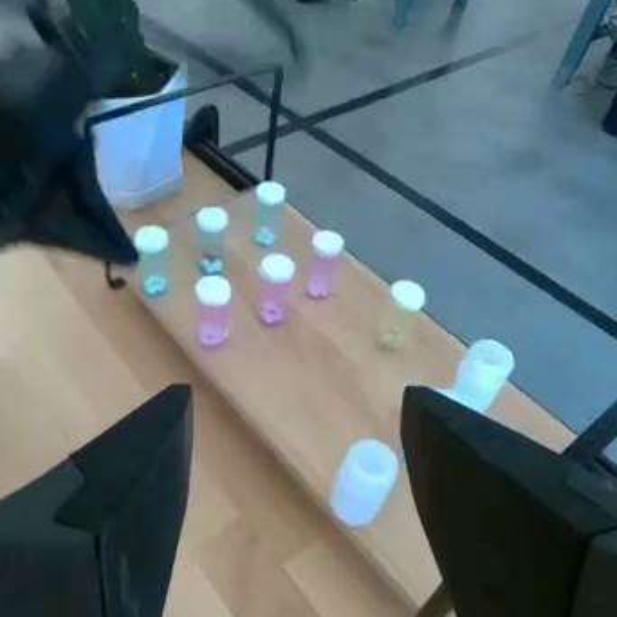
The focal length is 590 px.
> Does reaching the small whitish cylindrical bottle located at (408,294) mean moving the hand left or right?
Right.
> Estimate how much forward motion is left before the fingertips come level with the small whitish cylindrical bottle located at (408,294). Report lengths in m.
0.336 m.
> Left or right: which way must the jaws travel to line up with the pink bottle located at (215,293)?
Left.
> tcp to the pink bottle located at (215,293) along the approach axis, how far
Report lengths in m.
0.326 m.
